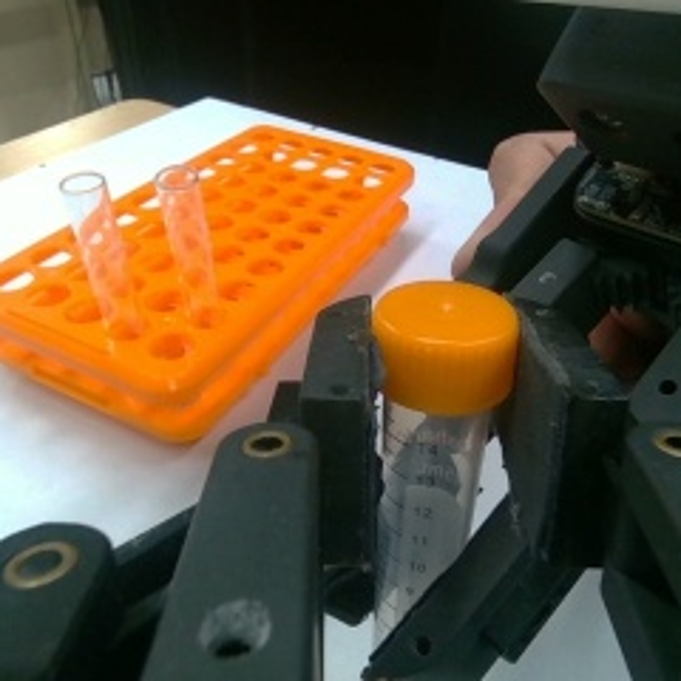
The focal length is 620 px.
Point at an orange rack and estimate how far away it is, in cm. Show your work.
Pixel: (302, 191)
Opposite edges: (41, 381), (411, 182)
Size in pixels = √((411 − 41)² + (381 − 182)²) = 420 px
True size ≈ 23.3 cm
Distance = focal length × true size / size in pixels = 620 × 23.3 / 420 = 34.4 cm
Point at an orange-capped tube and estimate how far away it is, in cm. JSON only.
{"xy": [444, 322], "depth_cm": 9.3}
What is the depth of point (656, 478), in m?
0.065
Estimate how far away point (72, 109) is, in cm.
173.2
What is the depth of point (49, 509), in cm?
24.0
